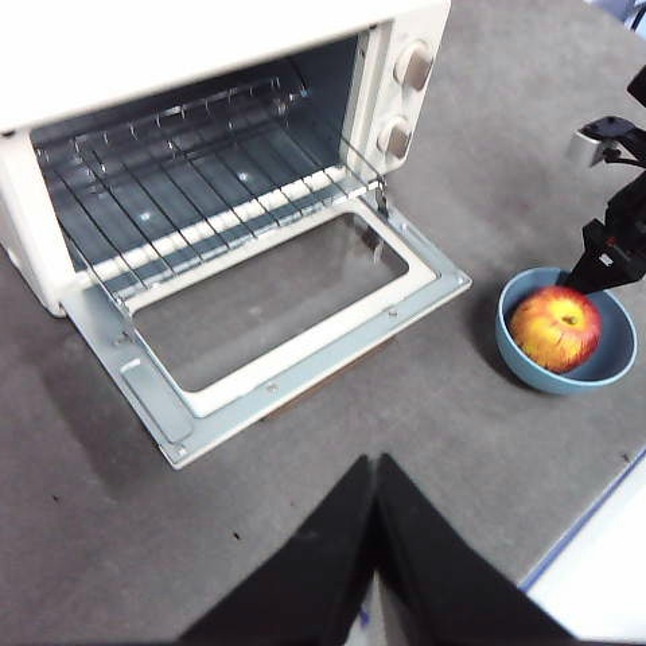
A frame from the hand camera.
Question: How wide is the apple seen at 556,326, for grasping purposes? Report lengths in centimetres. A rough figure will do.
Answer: approximately 7 centimetres

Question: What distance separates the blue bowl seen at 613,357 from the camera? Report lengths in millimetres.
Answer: approximately 527 millimetres

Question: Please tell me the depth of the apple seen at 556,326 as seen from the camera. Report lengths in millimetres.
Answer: approximately 504 millimetres

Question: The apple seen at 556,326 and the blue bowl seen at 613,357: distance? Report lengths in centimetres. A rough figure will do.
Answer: approximately 7 centimetres

